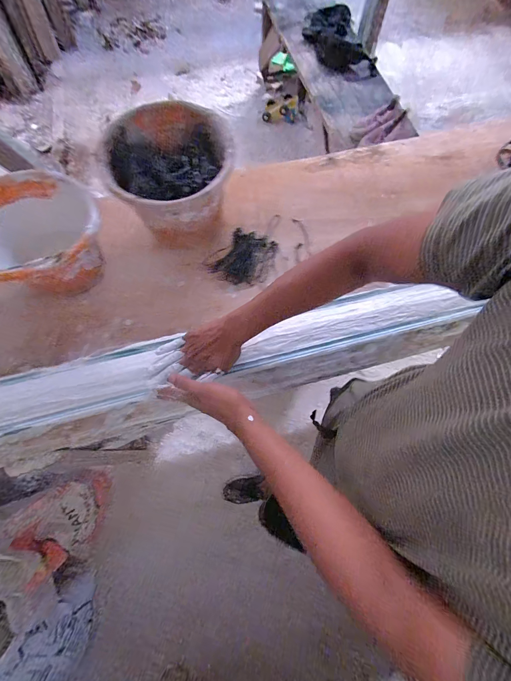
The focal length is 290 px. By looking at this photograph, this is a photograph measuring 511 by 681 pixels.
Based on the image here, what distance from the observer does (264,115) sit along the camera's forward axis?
2.033 metres

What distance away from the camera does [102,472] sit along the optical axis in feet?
3.904

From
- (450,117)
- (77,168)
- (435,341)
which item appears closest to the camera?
(435,341)

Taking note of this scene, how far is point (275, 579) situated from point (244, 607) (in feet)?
0.522

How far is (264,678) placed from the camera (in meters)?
1.103

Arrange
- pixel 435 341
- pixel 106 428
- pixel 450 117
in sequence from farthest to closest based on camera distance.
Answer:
1. pixel 450 117
2. pixel 435 341
3. pixel 106 428

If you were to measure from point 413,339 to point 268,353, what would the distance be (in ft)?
1.108

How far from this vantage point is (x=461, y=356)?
0.276 metres

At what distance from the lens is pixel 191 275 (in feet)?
2.294

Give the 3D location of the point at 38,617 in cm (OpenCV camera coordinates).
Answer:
(-69.4, 88.8, 93.4)

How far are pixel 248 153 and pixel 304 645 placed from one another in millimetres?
2613

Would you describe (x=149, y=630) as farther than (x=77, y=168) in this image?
No

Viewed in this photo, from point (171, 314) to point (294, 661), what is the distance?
1424 mm

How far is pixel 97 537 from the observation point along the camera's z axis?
1.133 m

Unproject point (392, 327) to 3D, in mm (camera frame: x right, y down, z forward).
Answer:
(283, -26, 603)

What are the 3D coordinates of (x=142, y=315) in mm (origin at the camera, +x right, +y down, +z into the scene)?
(-257, -57, 665)

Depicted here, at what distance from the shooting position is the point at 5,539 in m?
0.862

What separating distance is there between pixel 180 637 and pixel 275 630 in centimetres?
37.8

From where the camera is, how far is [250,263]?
703mm

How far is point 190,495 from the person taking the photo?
1332 mm

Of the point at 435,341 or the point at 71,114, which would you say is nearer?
the point at 435,341

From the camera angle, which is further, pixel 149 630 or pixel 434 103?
pixel 434 103

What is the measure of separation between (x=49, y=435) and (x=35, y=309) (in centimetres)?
28.0
